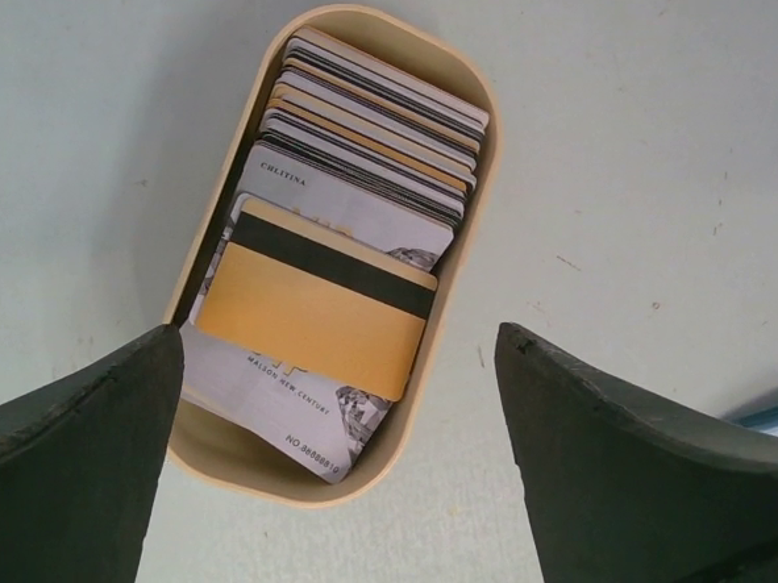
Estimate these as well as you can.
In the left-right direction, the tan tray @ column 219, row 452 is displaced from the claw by 4.7cm to the left.
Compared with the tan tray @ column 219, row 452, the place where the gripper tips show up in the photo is higher.
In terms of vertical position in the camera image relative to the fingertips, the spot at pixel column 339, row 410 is further down.
